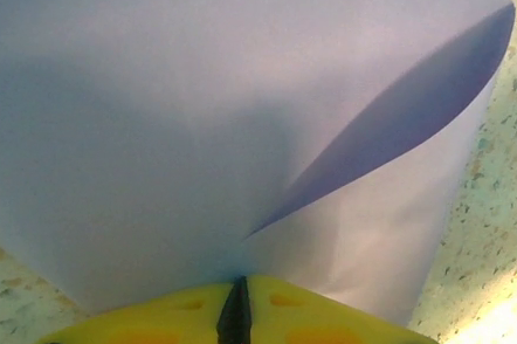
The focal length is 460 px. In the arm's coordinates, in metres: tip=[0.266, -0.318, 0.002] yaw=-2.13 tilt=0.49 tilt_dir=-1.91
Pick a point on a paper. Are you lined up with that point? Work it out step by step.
Paper: at (177, 68)
Going straight down, the gripper lands at: (231, 296)
Gap right in the image ~ -0.011 m
Gap up in the image ~ 0.049 m
Image right, in the arm's axes = (cos(yaw), sin(yaw)) = (cos(-2.13), sin(-2.13)) = (-0.531, -0.848)
Image up, in the arm's axes = (-sin(yaw), cos(yaw)) = (0.848, -0.531)
Move = gap right * image right + gap up * image up = -0.011 * (-0.531, -0.848) + 0.049 * (0.848, -0.531) = (0.047, -0.017) m
New position = tip + move = (0.266, -0.318) + (0.047, -0.017) = (0.313, -0.335) m
Length of the move = sqrt(0.047**2 + (-0.017)**2) = 0.050 m
Lined up (within 0.02 m)? 0.050 >= 0.02, so no
